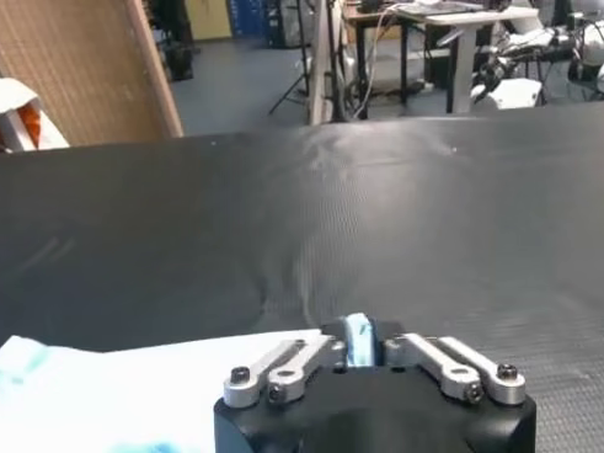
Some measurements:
The blue T-shirt at (106, 395) — depth? Roughly is fine. Say it as you would aloud.
twenty-four centimetres

The surface at (484, 94) — depth? Roughly is fine. Say it as you would aloud.
one hundred sixty-four centimetres

The surface at (75, 267) — depth? Roughly is fine. Say it as you would aloud.
thirty-two centimetres

The surface at (432, 90) — depth? Roughly is fine. Say it as you would aloud.
three hundred forty-one centimetres

The surface at (102, 168) — depth? Roughly is fine. Say it as you would aloud.
forty-eight centimetres

The surface at (198, 298) — depth? Roughly is fine. Say it as you would aloud.
twenty-seven centimetres

Check which of the surface at (589, 362) and the surface at (439, 24) is farther from the camera.
the surface at (439, 24)

How far apart, point to point, are the blue T-shirt at (106, 395) and the surface at (589, 362)? Roughly is fine. Say it as you would aloud.
twenty-seven centimetres

